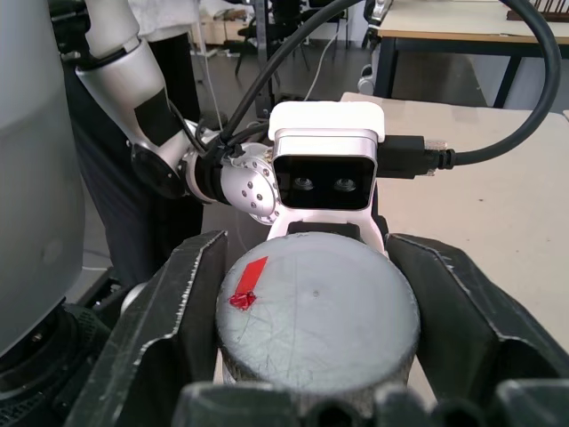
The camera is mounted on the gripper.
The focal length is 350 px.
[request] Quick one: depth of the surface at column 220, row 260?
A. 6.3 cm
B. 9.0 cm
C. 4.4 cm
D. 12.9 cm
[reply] B. 9.0 cm
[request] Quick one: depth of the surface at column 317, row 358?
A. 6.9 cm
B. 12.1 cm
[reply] A. 6.9 cm
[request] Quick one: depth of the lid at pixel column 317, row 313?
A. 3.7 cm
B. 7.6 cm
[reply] B. 7.6 cm
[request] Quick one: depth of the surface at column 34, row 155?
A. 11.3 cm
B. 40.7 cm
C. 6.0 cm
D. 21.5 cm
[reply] D. 21.5 cm
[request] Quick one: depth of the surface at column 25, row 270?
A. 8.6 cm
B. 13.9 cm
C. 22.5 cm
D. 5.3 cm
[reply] C. 22.5 cm
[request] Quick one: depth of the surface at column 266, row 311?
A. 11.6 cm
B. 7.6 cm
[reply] B. 7.6 cm
